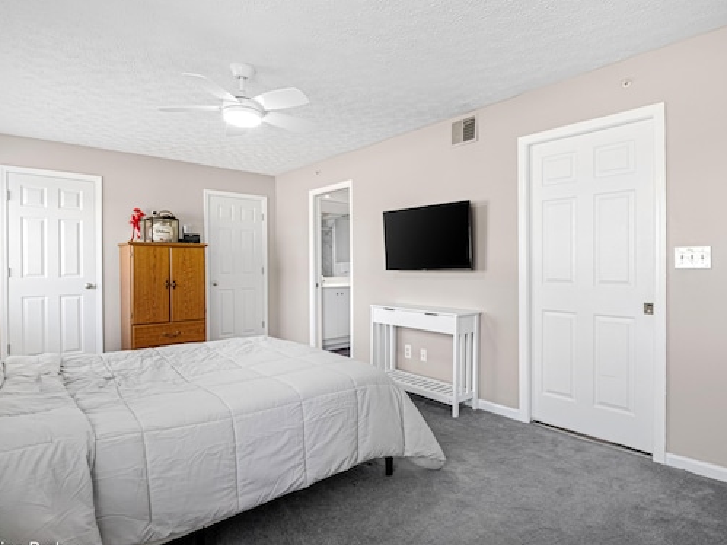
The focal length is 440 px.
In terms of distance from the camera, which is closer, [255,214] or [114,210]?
[114,210]

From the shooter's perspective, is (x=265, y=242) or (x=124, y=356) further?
(x=265, y=242)

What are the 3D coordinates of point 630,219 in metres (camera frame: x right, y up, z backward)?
(1.74, 0.35, -2.77)

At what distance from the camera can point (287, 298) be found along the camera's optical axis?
6.07m

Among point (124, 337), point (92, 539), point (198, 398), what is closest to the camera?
point (92, 539)

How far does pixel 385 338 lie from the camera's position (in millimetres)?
4415

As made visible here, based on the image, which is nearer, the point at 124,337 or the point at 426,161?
the point at 426,161

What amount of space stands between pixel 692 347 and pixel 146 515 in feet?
9.50

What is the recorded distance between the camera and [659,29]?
2368 millimetres

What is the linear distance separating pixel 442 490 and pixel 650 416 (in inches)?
57.2

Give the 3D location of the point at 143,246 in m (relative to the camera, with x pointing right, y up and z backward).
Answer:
(-2.29, 0.27, -4.65)

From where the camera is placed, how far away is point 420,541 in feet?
6.40

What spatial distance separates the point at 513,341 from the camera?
3.40m

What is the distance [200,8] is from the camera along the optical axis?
7.34 ft

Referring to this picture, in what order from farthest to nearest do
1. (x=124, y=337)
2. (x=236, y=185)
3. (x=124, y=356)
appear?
(x=236, y=185) → (x=124, y=337) → (x=124, y=356)

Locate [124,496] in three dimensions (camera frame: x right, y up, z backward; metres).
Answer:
(-0.87, -0.82, -1.64)

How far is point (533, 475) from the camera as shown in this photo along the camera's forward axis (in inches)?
98.9

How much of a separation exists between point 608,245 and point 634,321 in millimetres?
525

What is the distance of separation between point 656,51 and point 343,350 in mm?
4960

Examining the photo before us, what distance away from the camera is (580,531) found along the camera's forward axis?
1985 mm

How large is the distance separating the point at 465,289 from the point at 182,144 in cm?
331

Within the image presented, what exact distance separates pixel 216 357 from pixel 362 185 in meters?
2.62

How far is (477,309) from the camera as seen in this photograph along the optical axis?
368 cm
